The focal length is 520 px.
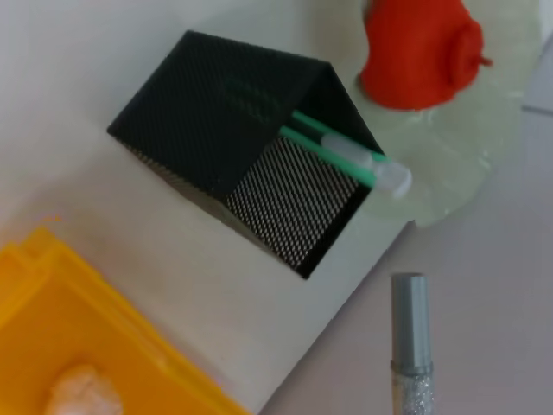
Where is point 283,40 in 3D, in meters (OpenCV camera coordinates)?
(0.001, -0.105, 0.327)

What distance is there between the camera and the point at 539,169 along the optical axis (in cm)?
46.1

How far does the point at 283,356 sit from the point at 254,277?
0.094 m

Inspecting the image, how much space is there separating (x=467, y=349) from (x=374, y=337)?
75 mm

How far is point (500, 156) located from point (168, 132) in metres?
0.319

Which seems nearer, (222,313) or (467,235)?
(222,313)

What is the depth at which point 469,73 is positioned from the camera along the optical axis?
0.342 meters

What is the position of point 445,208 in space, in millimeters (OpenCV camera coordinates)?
(129, 0, 416)

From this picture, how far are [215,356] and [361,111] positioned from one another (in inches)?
8.27

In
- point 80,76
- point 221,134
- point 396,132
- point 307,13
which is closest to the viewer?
point 221,134

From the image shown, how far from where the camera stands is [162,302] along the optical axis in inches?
13.20

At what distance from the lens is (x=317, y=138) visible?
262 mm

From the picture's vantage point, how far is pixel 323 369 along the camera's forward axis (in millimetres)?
445

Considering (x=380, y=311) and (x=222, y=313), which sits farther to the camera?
(x=380, y=311)

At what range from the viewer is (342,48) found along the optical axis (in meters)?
0.360

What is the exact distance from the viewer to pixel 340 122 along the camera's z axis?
0.807ft

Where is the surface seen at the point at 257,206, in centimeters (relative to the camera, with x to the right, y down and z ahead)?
(-1.3, -0.1, 28.2)

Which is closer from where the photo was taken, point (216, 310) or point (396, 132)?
point (216, 310)

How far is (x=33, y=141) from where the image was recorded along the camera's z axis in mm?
252

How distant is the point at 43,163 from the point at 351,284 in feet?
0.940

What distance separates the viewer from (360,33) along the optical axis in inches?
11.53

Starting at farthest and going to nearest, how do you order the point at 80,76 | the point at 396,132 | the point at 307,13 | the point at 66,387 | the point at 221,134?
the point at 396,132 → the point at 307,13 → the point at 66,387 → the point at 80,76 → the point at 221,134

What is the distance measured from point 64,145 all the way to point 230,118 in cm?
9.4
